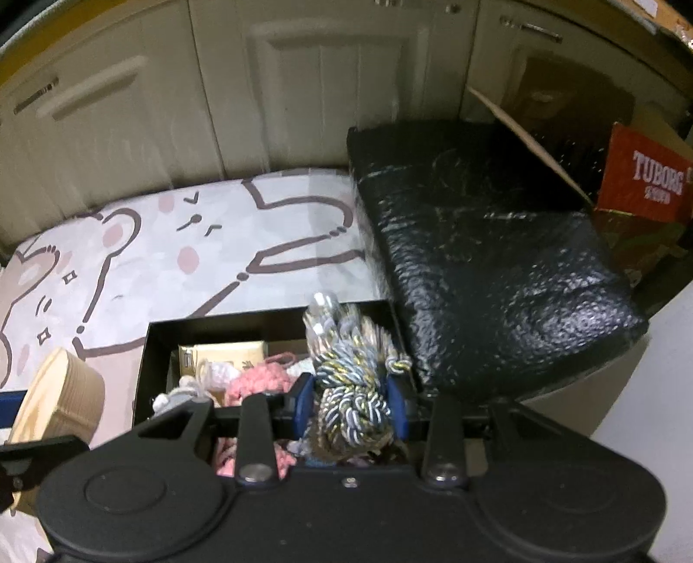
The gold packet at (225, 353) sits 0.24 m from the camera.
The camera depth at the black box at (156, 342) is 0.23 m.
Relative to the camera, the point at (482, 58) sits at a depth of 0.32 m.
Of the point at (209, 325) and the point at (311, 264), the camera is farther from the point at (311, 264).
In this image, the point at (287, 191) is behind the point at (489, 303) by roughly 0.19 m.
Relative to the camera, the point at (415, 101) is deeper than the point at (259, 411) by 0.30 m.
